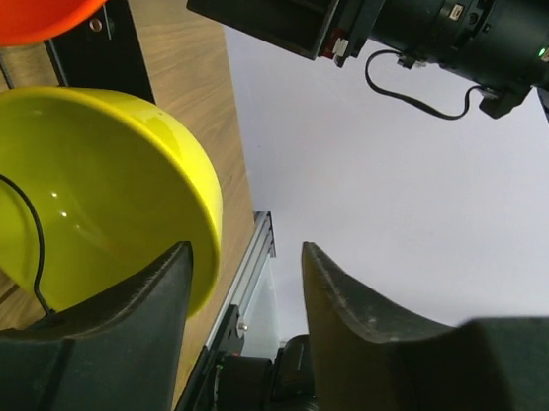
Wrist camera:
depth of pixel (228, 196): 0.514 m
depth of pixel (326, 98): 0.580 m
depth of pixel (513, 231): 0.608 m
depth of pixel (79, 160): 0.178 m
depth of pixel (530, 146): 0.549 m
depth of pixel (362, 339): 0.061 m
